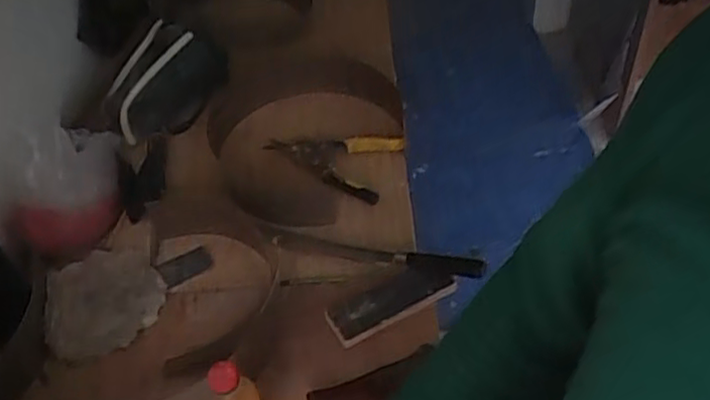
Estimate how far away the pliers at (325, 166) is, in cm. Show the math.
Opposite edges: (263, 146), (379, 199)
Physical span parallel to the image plane ≈ 21.4 cm
Apparent span = √((379 − 263)² + (199 − 146)²) = 128 px
Focal length ≈ 680 px
Depth = focal length × physical span / apparent span = 680 × 21.4 / 128 = 113.7 cm
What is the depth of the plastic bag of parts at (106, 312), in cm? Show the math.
Opposite edges: (46, 302), (164, 302)
Physical span parallel to the image plane ≈ 17.4 cm
Apparent span = 164 − 46 = 118 px
Depth = focal length × physical span / apparent span = 680 × 17.4 / 118 = 100.3 cm
